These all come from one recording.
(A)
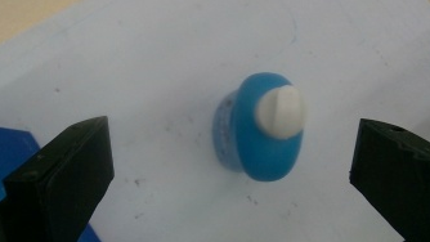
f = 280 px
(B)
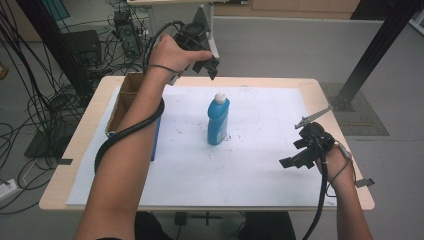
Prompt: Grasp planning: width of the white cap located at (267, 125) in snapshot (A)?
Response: The width of the white cap located at (267, 125) in snapshot (A) is 1 in.

